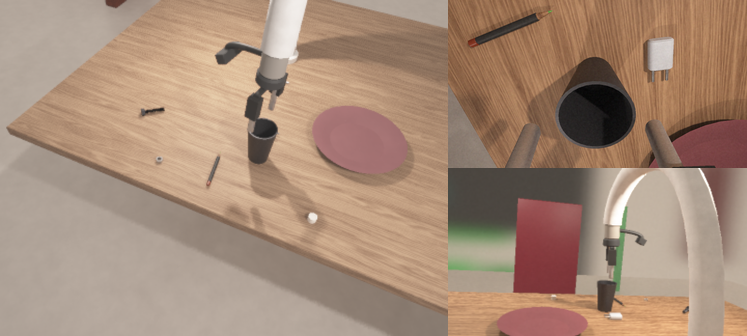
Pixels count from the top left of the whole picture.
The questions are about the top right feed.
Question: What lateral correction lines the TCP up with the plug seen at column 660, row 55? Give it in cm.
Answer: 8.7 centimeters right

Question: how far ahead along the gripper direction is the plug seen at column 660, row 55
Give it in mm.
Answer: 113 millimeters

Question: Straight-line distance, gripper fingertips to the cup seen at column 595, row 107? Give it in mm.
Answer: 95 millimeters

